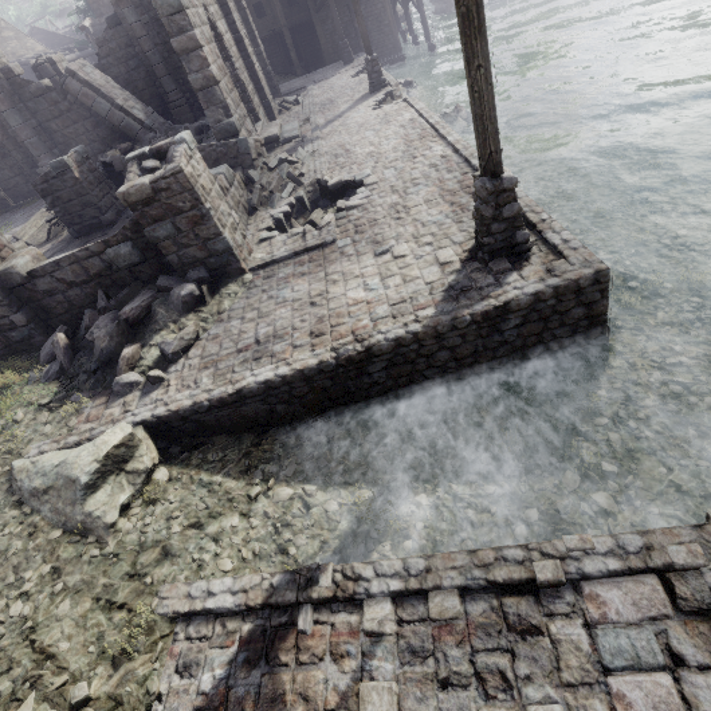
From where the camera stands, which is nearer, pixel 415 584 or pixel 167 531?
pixel 415 584

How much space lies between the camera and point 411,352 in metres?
6.19

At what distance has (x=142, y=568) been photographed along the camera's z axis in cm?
538

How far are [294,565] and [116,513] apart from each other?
2365 mm

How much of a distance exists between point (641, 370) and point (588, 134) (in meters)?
10.1

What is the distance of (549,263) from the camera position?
6088mm

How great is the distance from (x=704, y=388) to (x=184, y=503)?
7.38 metres

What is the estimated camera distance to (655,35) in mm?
18108

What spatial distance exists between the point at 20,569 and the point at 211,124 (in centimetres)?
1225

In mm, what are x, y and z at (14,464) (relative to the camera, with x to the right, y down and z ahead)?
(-4984, 1573, 6538)

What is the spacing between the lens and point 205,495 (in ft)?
20.0

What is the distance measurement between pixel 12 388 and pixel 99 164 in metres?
15.8

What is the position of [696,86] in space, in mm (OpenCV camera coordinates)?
(11266, -8881, 13288)

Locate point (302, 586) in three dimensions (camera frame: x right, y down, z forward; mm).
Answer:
(-545, 2396, 4671)

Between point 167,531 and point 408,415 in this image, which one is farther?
point 408,415

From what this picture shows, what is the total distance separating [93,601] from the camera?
511 cm

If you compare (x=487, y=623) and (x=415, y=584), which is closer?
(x=487, y=623)

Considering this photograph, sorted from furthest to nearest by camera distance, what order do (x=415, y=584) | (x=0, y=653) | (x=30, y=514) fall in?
(x=30, y=514) → (x=0, y=653) → (x=415, y=584)

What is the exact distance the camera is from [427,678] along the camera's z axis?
3.88 meters

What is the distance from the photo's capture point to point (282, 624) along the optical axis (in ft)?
15.1

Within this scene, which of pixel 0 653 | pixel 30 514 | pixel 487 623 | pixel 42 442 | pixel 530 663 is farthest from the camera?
pixel 42 442

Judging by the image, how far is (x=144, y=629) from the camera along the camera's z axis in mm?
4853

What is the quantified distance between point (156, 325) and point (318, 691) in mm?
6351
